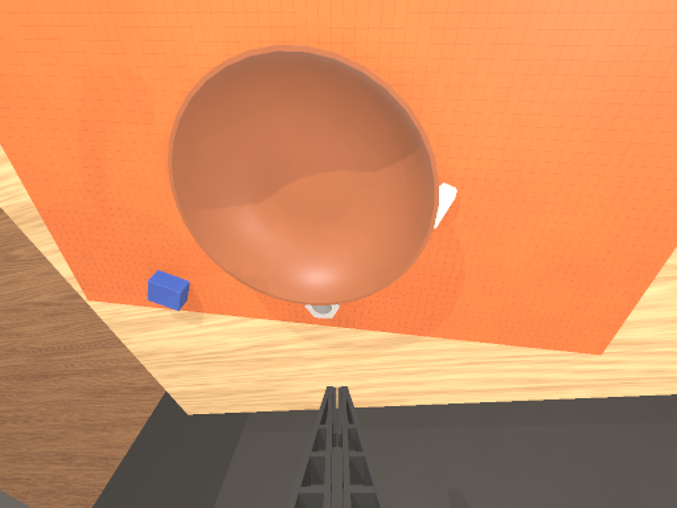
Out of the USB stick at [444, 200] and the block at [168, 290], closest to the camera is the USB stick.
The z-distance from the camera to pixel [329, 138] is 25.6 centimetres.
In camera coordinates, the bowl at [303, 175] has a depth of 27.5 centimetres.
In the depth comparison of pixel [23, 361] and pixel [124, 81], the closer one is pixel [124, 81].
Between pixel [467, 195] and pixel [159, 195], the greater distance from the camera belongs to pixel [159, 195].
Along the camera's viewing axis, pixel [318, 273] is 30.4 centimetres out.
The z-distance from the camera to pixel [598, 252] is 28.2 centimetres.
